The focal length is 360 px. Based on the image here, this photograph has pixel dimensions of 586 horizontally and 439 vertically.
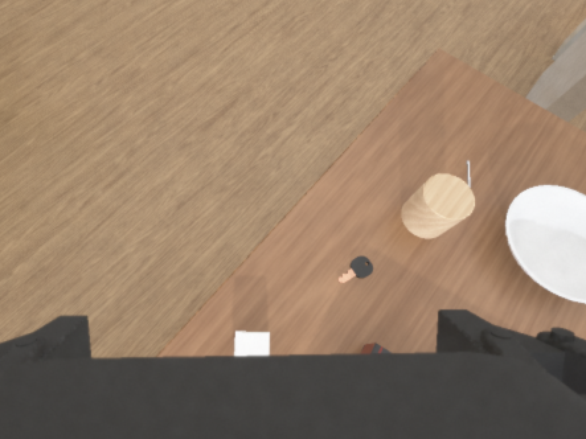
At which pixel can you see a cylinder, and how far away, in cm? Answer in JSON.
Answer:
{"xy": [438, 205], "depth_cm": 36.0}

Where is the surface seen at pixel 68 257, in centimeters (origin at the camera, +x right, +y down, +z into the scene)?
(-80.6, 13.5, 122.4)

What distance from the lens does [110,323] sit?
3.825ft

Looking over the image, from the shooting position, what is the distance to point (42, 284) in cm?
118.1

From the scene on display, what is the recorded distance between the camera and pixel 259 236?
1.339 metres

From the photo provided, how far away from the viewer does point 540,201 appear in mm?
425

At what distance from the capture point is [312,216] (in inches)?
15.86

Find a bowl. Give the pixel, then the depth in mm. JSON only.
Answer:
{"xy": [569, 243], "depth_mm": 422}

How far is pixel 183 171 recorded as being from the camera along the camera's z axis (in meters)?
1.399

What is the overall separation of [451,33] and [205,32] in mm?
1229

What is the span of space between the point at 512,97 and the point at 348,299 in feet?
1.182

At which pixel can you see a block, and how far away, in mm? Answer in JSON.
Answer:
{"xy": [251, 344], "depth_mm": 329}

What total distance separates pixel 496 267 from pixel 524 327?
0.200 feet

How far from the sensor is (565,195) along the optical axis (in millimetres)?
420

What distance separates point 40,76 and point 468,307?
1.862 meters

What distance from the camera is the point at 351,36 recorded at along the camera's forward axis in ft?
5.807

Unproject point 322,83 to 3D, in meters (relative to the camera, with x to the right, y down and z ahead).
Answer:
(0.127, -0.623, 1.639)

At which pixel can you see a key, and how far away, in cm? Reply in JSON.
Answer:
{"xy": [357, 269], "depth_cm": 38.3}
